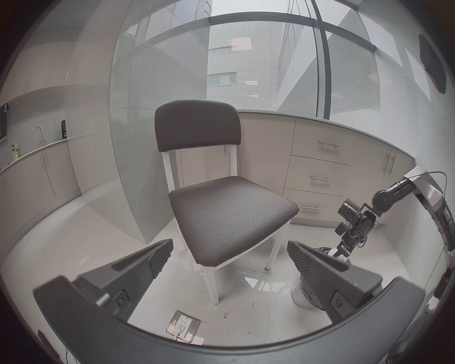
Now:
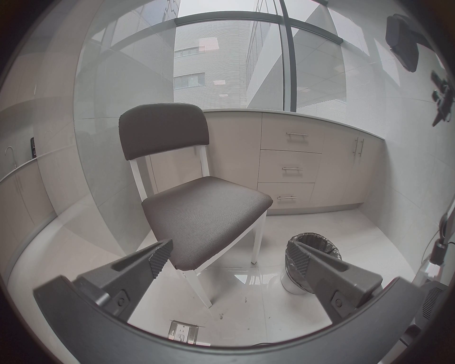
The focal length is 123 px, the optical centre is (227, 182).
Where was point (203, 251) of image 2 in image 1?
[226, 250]
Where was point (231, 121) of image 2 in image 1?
[264, 124]
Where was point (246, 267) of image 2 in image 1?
[259, 272]
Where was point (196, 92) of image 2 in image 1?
[228, 91]
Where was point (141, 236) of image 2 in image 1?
[161, 226]
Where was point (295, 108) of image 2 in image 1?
[328, 115]
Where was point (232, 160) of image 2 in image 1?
[261, 162]
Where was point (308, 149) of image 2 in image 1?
[339, 160]
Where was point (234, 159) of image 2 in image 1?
[263, 162]
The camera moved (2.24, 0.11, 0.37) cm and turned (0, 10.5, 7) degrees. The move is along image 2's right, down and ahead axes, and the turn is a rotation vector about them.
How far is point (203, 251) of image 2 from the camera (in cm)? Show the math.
Same point in image 1: (226, 250)
Lens distortion: too large to triangulate
Estimated depth ≈ 22.9 cm
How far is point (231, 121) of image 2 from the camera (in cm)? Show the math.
Same point in image 1: (264, 124)
Lens distortion: too large to triangulate
Estimated depth ≈ 67.1 cm
